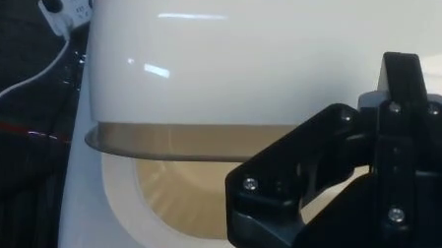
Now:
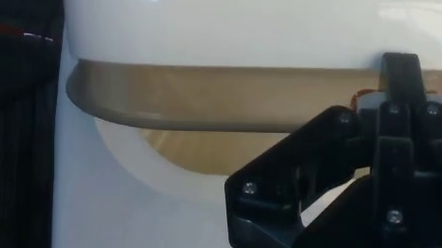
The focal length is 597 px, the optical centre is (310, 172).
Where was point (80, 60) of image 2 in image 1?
[98, 122]
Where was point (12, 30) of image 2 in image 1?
[17, 128]
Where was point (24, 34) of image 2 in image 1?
[28, 133]
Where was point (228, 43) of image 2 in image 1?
[230, 107]
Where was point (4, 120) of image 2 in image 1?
[4, 214]
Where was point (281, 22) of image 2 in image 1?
[274, 89]
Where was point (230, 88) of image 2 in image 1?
[231, 144]
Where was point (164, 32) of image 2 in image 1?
[176, 98]
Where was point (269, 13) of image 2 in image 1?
[264, 82]
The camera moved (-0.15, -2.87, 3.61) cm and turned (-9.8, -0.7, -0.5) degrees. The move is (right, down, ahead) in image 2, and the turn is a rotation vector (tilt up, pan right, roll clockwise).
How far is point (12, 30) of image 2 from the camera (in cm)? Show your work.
Same point in image 1: (17, 128)
Lens distortion: small
Corrected for the turn = (17, 128) rotated by (9.8, 0.7, 0.5) degrees = (19, 21)
Shift in y = 21 − 30 = -9 px, too small to triangulate
Depth by eye ≈ 128.3 cm
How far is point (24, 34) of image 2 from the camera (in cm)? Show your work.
Same point in image 1: (28, 133)
Lens distortion: small
Corrected for the turn = (28, 133) rotated by (9.8, 0.7, 0.5) degrees = (30, 26)
Shift in y = 26 − 34 = -8 px, too small to triangulate
Depth by eye ≈ 128.7 cm
